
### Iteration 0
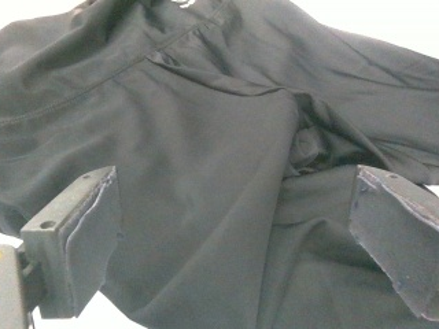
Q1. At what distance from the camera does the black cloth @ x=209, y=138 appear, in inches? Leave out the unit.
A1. 8.2

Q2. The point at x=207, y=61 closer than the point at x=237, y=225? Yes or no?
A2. No


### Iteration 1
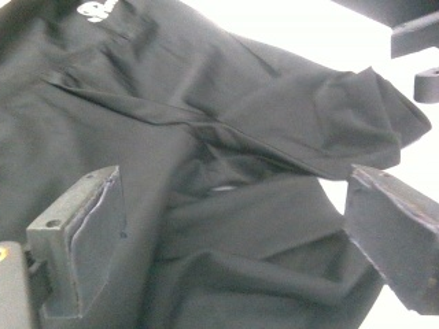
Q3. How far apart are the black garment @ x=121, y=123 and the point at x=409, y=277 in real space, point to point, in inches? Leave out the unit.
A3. 7.6

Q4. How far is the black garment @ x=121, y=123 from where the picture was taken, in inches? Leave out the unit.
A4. 8.4

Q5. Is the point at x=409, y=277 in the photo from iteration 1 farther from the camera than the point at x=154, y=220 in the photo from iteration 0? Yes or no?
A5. No

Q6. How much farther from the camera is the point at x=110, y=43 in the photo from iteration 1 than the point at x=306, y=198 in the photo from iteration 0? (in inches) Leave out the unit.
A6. 3.2

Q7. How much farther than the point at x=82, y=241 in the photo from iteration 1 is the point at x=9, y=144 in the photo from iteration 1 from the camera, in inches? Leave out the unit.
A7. 4.6

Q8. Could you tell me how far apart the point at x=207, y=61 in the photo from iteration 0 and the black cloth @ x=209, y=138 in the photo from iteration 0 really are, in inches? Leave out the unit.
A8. 3.5

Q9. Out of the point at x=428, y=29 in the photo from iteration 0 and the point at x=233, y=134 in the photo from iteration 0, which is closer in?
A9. point at x=233, y=134 in the photo from iteration 0

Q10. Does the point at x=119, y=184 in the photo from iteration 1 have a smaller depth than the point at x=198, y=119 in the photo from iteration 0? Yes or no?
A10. Yes

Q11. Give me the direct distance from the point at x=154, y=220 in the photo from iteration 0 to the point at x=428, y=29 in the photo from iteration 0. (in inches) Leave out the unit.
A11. 14.9

